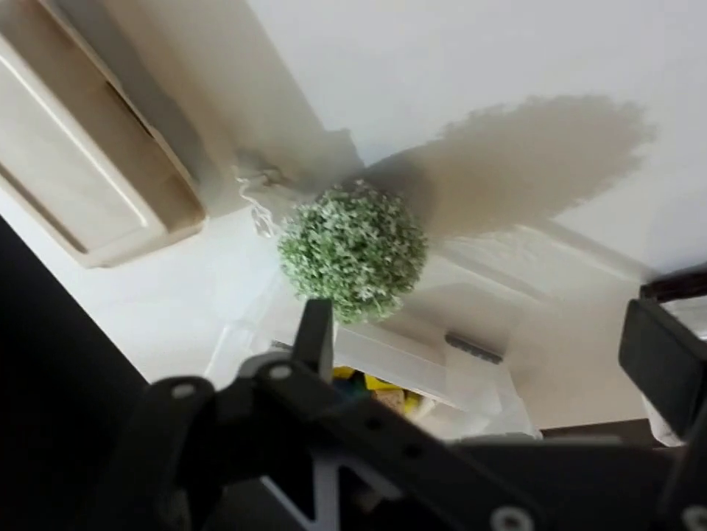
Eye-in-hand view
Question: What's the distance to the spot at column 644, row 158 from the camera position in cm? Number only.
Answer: 45.1

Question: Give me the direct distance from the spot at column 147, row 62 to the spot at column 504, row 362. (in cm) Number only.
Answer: 48.0

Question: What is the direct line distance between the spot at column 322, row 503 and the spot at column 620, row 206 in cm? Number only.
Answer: 46.8

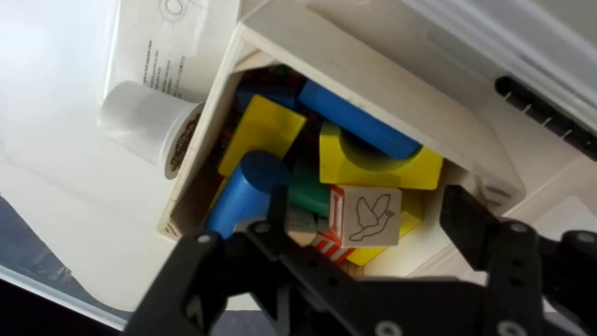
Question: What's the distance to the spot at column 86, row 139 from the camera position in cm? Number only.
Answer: 24.7

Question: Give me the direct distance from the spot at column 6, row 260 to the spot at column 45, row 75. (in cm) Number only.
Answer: 12.7

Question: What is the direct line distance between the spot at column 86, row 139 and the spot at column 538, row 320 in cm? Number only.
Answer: 27.4

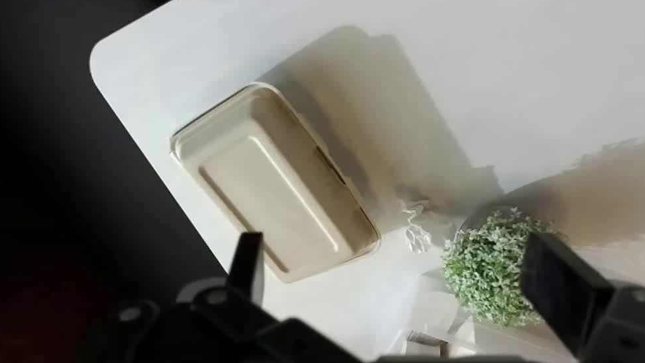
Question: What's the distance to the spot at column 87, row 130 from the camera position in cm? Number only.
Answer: 100.4

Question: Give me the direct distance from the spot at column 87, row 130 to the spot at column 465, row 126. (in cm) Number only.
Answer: 81.5

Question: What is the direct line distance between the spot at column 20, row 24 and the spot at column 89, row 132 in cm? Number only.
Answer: 23.2

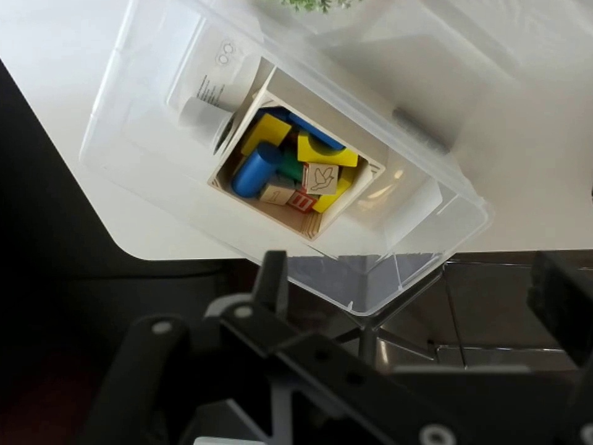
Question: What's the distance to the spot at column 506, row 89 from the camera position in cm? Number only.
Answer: 42.5

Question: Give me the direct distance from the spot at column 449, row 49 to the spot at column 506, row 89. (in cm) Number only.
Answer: 6.9

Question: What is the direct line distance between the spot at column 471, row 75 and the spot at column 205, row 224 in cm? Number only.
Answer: 29.8

